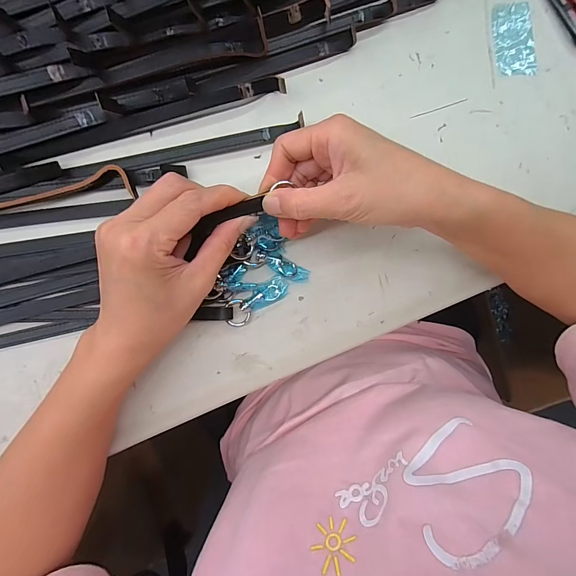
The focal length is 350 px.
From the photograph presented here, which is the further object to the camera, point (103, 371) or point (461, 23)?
point (461, 23)

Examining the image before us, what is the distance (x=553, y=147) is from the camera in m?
0.293

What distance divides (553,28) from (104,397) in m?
0.478

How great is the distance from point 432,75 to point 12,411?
0.454m

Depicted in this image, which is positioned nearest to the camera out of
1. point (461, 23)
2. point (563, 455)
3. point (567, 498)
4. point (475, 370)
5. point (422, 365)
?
point (567, 498)

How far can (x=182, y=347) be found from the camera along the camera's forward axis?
0.301m

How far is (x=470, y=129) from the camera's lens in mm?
292

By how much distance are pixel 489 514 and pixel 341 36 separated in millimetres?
358

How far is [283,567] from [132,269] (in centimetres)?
20.6

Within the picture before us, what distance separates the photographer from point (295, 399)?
377 mm

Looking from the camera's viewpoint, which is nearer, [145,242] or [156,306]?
[145,242]

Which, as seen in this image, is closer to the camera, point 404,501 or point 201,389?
point 404,501

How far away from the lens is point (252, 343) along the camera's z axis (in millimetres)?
302

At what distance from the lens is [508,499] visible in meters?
0.201

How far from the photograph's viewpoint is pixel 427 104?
0.291 metres

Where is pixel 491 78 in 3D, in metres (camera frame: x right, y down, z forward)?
(0.184, -0.189, 0.291)

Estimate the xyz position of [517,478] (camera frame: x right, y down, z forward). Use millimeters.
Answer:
(139, 115, 205)

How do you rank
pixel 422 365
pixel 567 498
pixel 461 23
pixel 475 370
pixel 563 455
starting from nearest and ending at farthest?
pixel 567 498 → pixel 563 455 → pixel 461 23 → pixel 422 365 → pixel 475 370

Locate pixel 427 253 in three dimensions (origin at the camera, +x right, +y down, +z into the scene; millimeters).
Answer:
(125, -31, 298)

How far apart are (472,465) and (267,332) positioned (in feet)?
0.578

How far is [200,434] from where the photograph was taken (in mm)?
718

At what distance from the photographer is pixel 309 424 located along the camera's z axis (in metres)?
0.332

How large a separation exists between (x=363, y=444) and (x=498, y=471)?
98 millimetres
